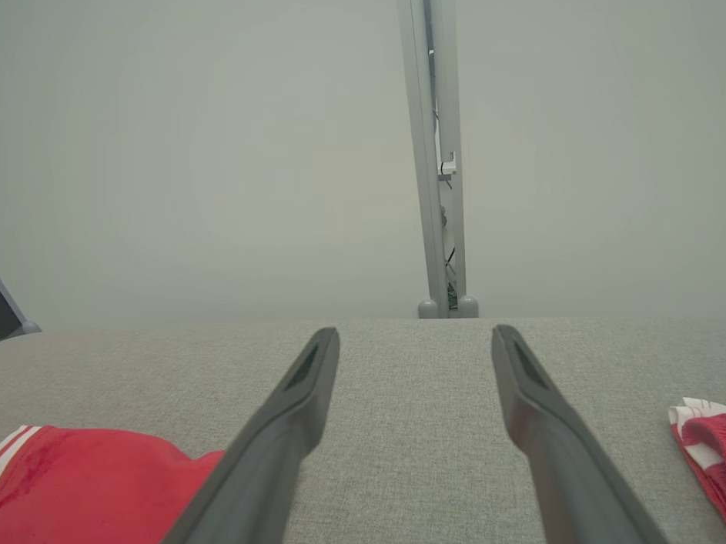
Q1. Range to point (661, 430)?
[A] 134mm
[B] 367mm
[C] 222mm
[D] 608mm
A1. [C] 222mm

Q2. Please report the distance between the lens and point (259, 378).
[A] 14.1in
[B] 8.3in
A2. [A] 14.1in

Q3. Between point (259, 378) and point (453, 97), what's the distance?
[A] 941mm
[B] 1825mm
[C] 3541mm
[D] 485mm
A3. [D] 485mm

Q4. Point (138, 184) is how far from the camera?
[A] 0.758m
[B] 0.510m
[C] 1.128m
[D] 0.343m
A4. [A] 0.758m

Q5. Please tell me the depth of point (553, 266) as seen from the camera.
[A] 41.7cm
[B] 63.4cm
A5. [B] 63.4cm

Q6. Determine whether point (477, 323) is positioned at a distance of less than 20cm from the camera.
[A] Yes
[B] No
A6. [B] No

